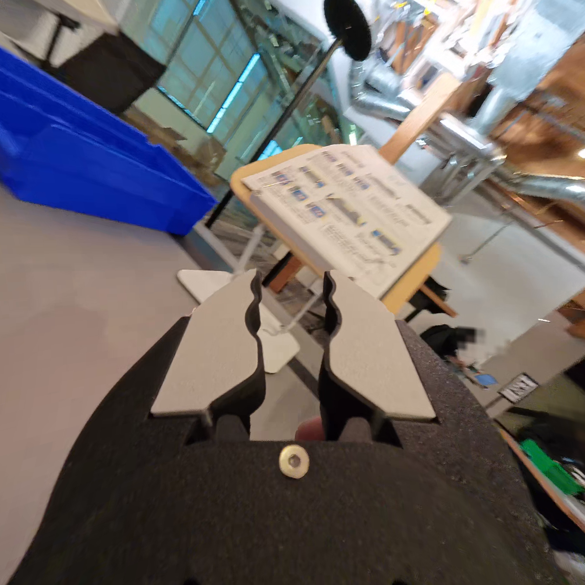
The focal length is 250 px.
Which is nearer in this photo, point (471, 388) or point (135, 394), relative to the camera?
point (135, 394)

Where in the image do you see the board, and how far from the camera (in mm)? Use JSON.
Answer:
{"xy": [348, 215], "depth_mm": 415}

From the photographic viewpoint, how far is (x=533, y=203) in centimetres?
320.9

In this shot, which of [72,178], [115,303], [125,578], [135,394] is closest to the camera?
[125,578]

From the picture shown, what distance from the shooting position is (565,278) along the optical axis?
3.571m

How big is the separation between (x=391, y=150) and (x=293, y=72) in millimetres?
3823

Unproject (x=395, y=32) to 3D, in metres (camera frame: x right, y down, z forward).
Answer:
(1.286, -3.262, 3.079)

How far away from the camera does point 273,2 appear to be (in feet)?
9.261

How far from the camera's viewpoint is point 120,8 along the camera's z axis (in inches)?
133.30

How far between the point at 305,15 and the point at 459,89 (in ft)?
6.018

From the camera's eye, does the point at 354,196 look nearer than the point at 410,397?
No

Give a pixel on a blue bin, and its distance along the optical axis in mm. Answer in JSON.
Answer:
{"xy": [95, 177], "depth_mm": 313}

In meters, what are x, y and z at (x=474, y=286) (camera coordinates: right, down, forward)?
(2.920, -0.090, 3.936)

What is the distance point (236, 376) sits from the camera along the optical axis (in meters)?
0.070

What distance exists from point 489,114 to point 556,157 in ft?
5.207

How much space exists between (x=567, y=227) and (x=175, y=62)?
6.934m

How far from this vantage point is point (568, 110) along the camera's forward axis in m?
2.524

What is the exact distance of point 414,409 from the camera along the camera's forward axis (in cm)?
6.3

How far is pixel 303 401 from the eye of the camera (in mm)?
367
